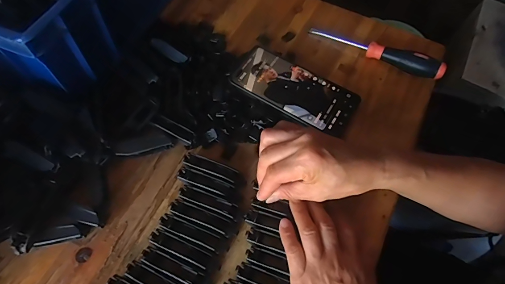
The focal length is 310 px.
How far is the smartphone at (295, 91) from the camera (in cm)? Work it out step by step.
Edge pixels: (238, 66), (351, 120)
Actual size across the line of sight ≈ 16.4 cm
Apparent size = sqrt((351 - 238)^2 + (120 - 66)^2) = 125 px
Distance from the camera = focal length * actual size / apparent size = 310 * 16.4 / 125 = 40.7 cm
